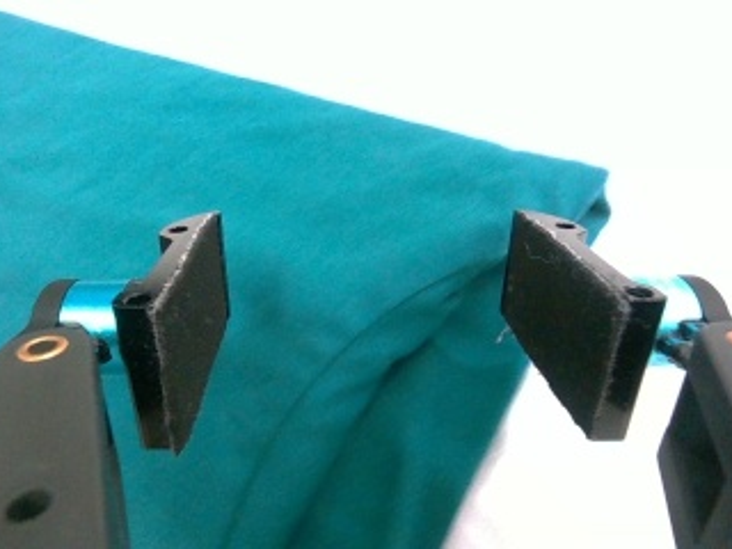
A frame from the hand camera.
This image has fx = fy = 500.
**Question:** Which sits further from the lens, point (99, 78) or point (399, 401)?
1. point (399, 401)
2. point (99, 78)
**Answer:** 2.

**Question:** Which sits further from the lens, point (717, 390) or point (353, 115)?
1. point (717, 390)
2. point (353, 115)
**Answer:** 2.

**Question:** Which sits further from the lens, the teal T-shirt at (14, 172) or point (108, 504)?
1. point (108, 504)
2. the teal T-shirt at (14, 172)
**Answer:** 2.

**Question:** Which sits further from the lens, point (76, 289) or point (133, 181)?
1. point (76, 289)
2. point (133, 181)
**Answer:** 2.

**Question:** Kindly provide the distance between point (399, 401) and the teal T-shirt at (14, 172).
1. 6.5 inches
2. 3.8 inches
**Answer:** 1.

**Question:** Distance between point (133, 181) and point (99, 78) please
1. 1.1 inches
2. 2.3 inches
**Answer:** 2.

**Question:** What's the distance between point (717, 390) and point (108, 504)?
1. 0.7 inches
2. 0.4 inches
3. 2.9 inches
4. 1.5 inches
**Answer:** 3.

